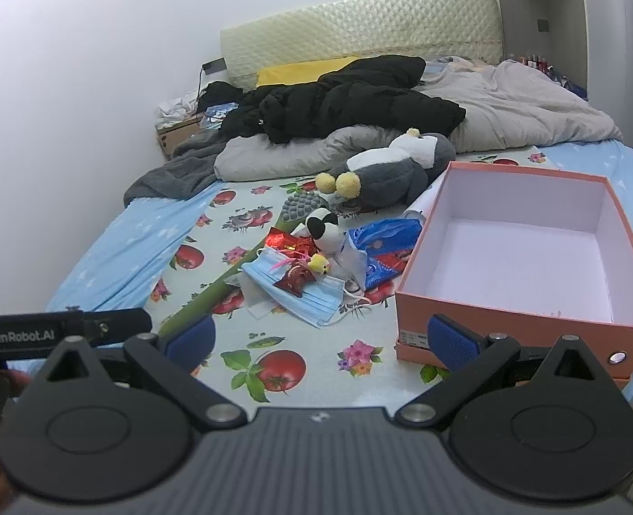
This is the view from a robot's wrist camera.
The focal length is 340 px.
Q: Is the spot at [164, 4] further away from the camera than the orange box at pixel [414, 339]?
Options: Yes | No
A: Yes
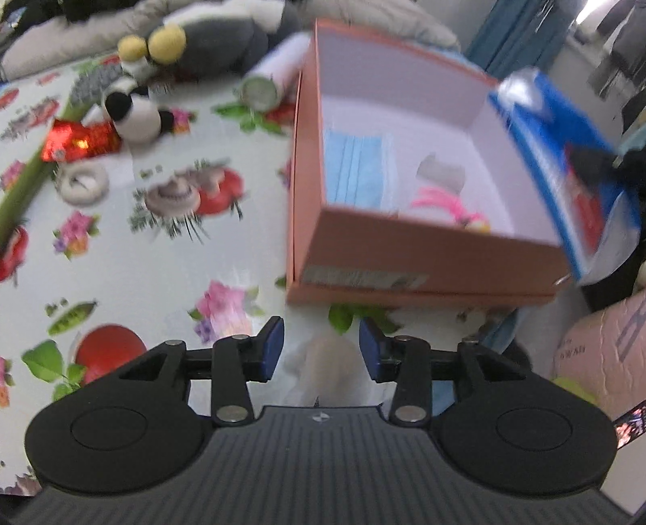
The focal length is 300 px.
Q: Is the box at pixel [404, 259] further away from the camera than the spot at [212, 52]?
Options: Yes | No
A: No
